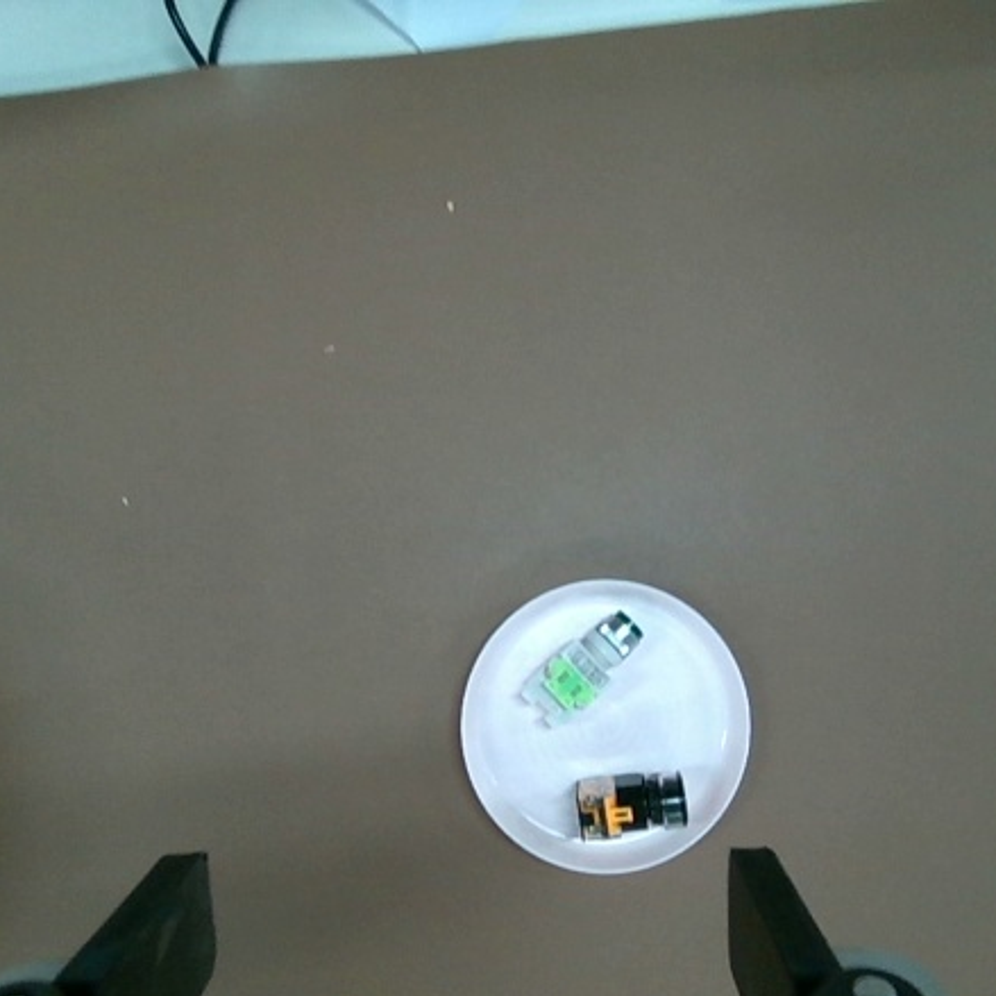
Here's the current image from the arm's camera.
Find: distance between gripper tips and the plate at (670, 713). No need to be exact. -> ~425 mm.
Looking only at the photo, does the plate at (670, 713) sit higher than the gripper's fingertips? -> Yes.
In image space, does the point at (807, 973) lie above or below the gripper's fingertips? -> Below.
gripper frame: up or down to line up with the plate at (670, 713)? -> Down.
